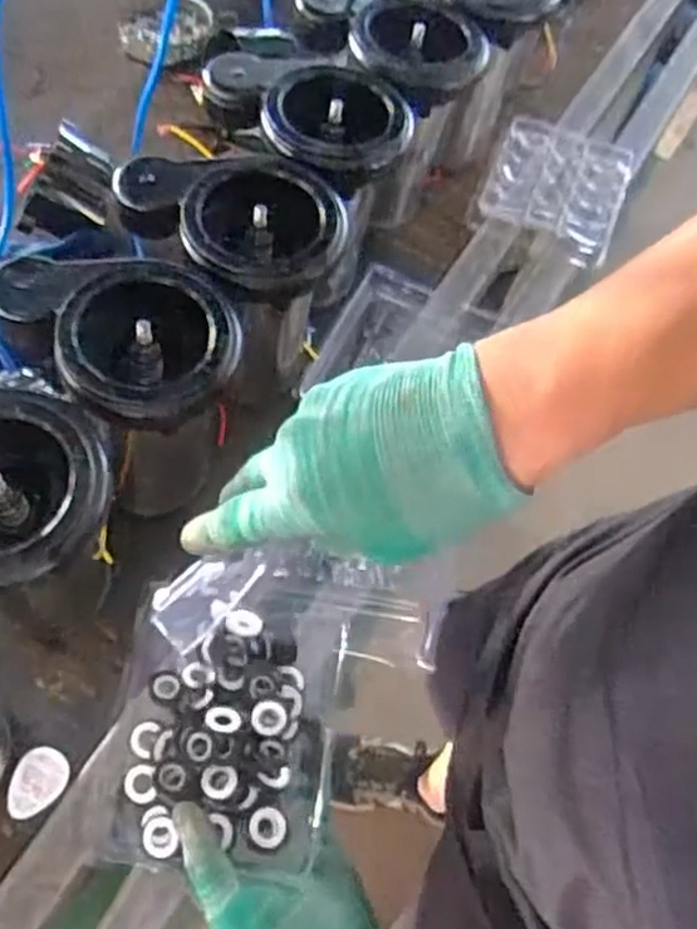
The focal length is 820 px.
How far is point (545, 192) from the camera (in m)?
0.835
